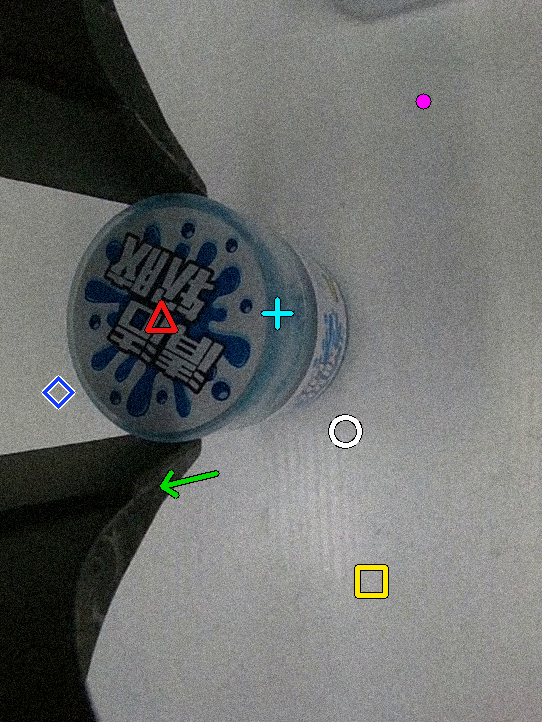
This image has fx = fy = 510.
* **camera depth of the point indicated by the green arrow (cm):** 10.9
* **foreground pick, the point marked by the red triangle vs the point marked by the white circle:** point marked by the red triangle
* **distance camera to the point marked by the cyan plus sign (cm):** 11.8
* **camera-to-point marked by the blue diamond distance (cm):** 24.5
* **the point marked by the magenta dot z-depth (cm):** 18.2
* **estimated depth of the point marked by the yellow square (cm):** 19.0
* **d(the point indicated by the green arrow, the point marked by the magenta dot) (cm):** 16.1
